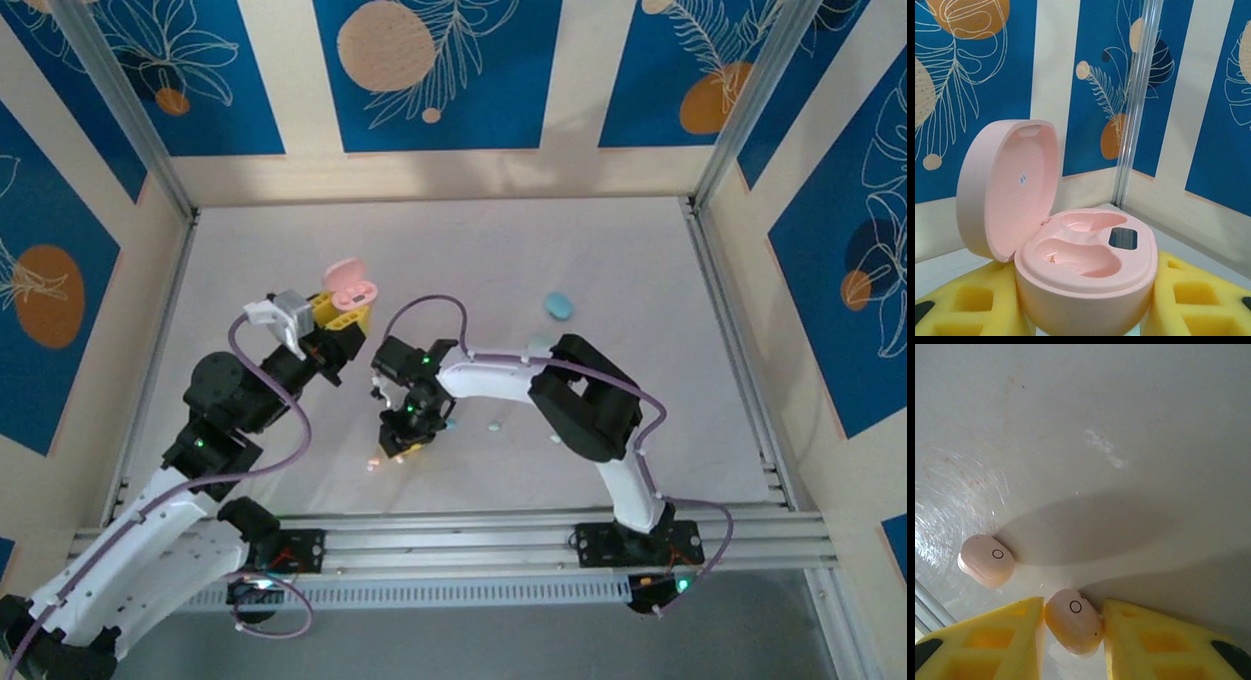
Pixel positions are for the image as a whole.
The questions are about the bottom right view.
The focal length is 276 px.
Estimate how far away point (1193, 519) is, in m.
0.063
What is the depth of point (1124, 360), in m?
0.056
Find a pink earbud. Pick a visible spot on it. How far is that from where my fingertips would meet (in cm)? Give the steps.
Where the fingertips would meet: at (1075, 610), depth ≈ 9.4 cm
Pink earbud: at (1073, 619), depth ≈ 8.4 cm
Ahead = object depth − fingertip depth = 8.4 − 9.4 = -1.0 cm
Right of the fingertips ≈ -0.1 cm
Down from the fingertips ≈ -0.1 cm
Total distance = √(ahead² + right² + down²) = √((-1.0)² + (-0.1)² + (-0.1)²) = 1.0 cm
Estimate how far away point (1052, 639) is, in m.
0.117
